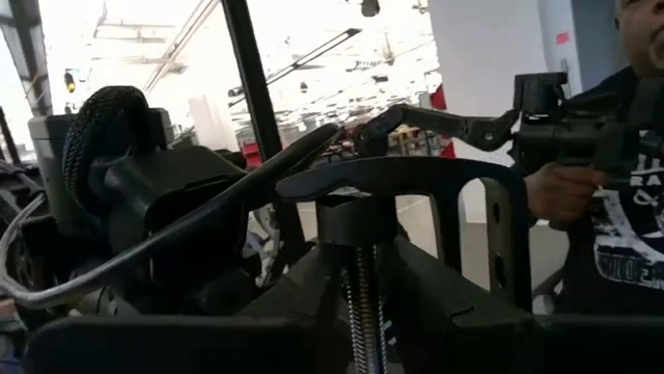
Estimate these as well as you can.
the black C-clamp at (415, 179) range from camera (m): 0.095
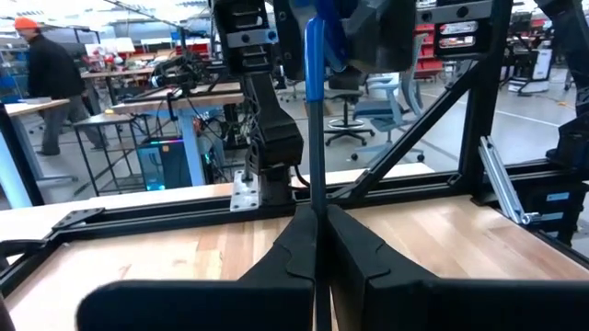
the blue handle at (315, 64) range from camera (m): 0.101
